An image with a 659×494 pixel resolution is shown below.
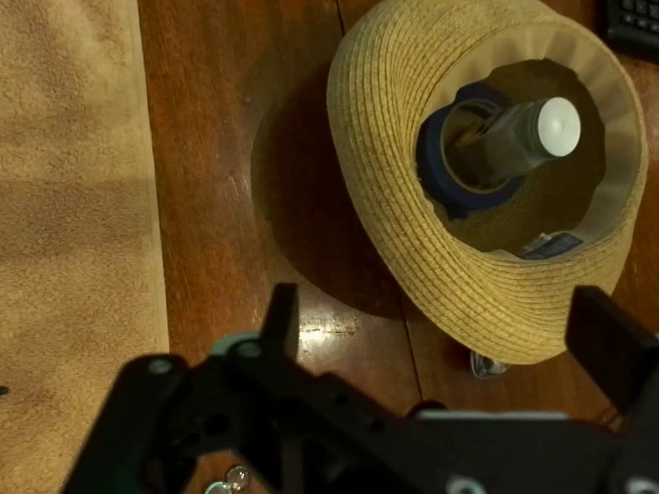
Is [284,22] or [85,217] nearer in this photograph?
[85,217]

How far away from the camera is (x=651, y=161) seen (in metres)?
0.541

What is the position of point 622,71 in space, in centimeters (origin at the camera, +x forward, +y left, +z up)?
(39.1, -22.9, 13.8)

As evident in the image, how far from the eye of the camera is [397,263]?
294mm

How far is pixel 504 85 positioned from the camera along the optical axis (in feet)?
1.426

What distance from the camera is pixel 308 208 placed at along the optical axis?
406 mm

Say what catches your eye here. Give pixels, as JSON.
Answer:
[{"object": "blue ring", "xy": [437, 163]}]

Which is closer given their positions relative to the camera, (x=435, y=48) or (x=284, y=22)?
(x=435, y=48)

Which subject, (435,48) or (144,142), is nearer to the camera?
(435,48)

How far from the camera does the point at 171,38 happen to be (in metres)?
0.375

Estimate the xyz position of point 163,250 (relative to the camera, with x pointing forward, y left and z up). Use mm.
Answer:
(369, 121, -3)

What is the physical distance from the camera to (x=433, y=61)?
1.096ft

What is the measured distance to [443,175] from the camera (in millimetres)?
416

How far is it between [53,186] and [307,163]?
18.3 cm

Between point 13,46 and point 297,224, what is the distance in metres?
0.227

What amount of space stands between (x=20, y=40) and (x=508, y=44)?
335mm

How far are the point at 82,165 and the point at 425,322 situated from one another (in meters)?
0.295

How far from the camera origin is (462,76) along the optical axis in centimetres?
35.4
